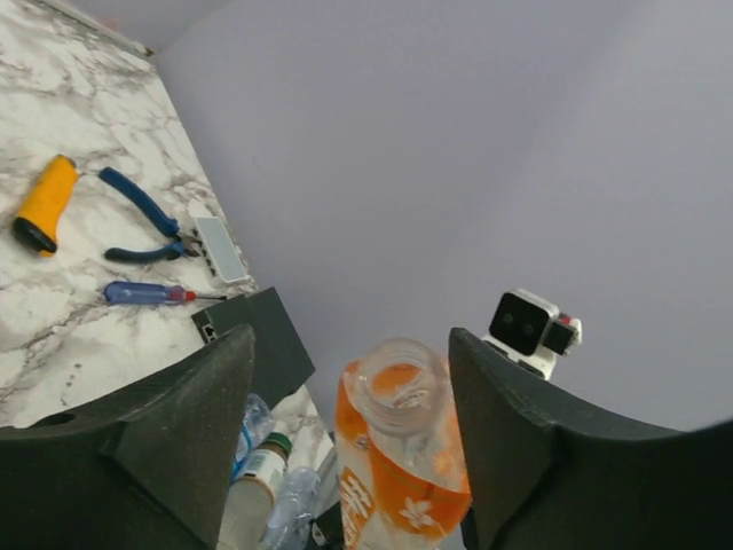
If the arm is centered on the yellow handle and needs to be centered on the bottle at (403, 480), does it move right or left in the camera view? Right
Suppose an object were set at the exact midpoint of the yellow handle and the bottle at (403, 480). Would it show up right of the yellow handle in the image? Yes
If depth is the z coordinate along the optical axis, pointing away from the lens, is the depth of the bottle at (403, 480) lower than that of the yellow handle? Yes
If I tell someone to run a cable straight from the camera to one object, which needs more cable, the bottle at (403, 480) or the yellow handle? The yellow handle
